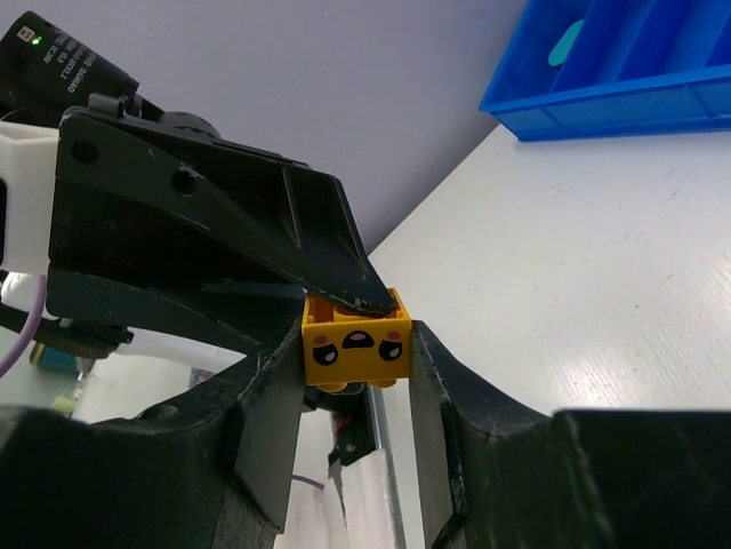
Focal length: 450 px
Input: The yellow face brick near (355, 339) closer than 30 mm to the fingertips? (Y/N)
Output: Y.
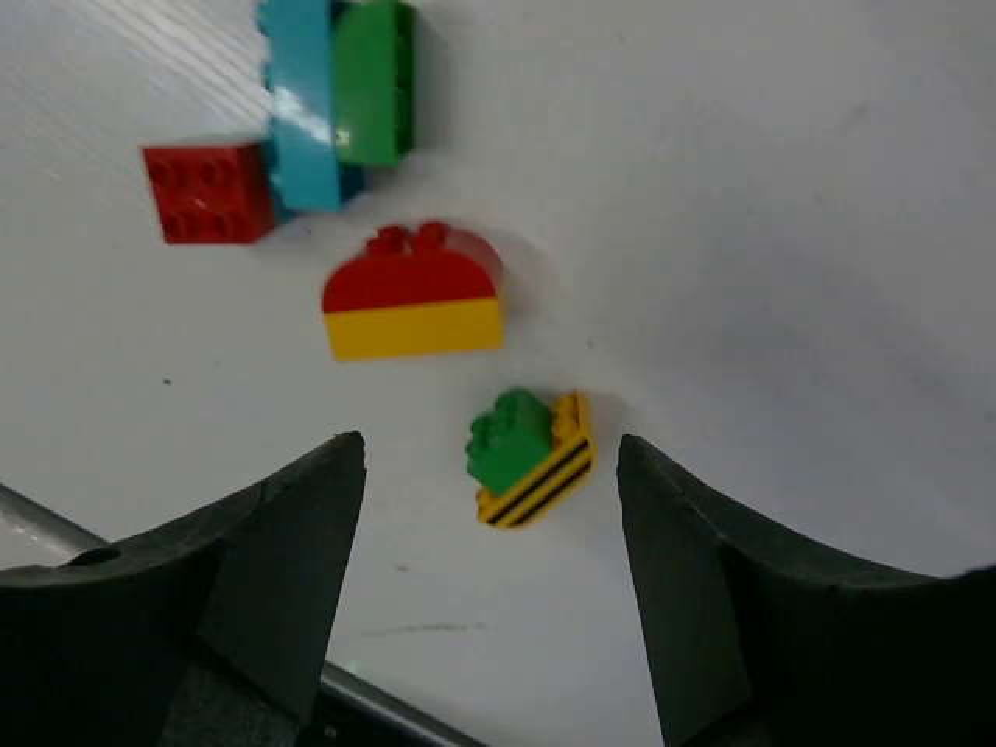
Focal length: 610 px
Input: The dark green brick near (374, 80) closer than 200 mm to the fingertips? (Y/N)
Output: Y.
